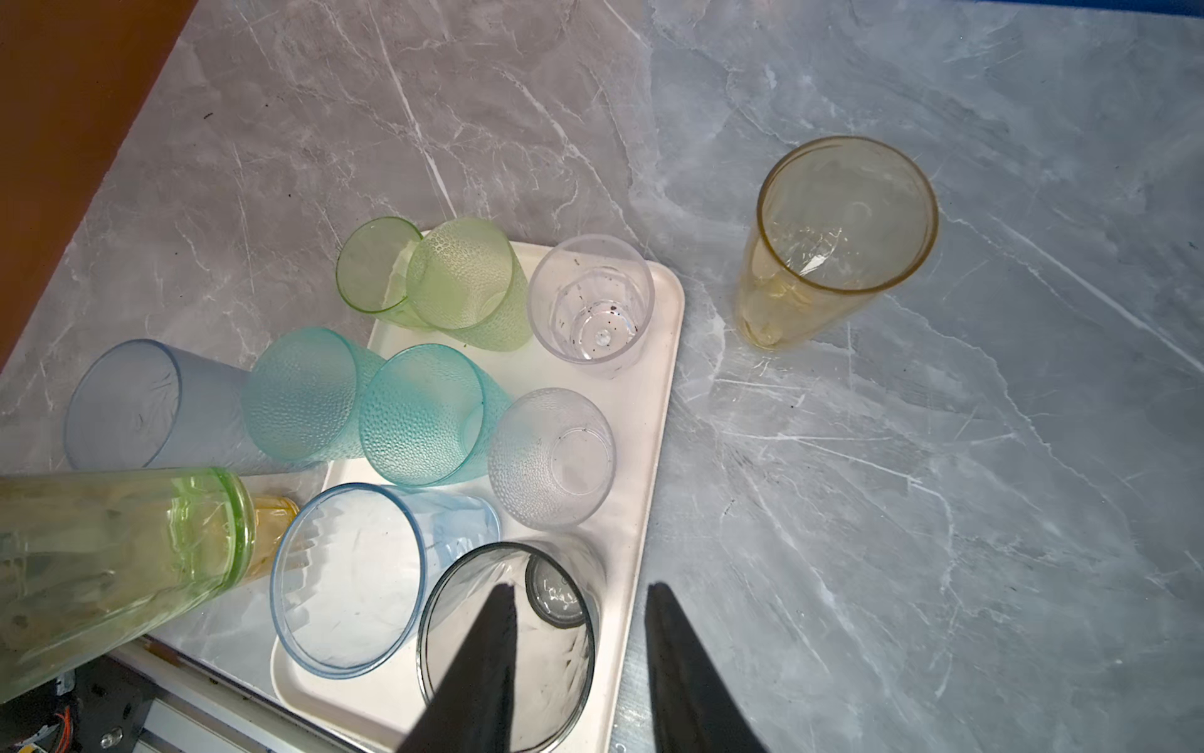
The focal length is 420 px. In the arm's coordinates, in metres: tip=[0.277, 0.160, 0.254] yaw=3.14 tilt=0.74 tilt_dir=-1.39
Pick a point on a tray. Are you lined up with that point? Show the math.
Tray: at (370, 707)
Going straight down, the gripper lands at: (637, 518)
Gap right in the picture ≈ -0.209 m
Gap up in the picture ≈ -0.130 m
Picture right, in the arm's axes = (cos(yaw), sin(yaw)) = (cos(3.14), sin(3.14)) = (-1.000, 0.002)
Picture up, in the arm's axes = (-sin(yaw), cos(yaw)) = (-0.002, -1.000)
Move = gap right · picture right + gap up · picture up = -0.209 · (-1.000, 0.002) + (-0.130) · (-0.002, -1.000) = (0.209, 0.130) m
Target = tip + move = (0.277, 0.160) + (0.209, 0.130) = (0.486, 0.290) m
Length of the move = √(0.209² + 0.130²) = 0.246 m
Lined up (within 0.02 m)? 0.246 ≥ 0.02, so no
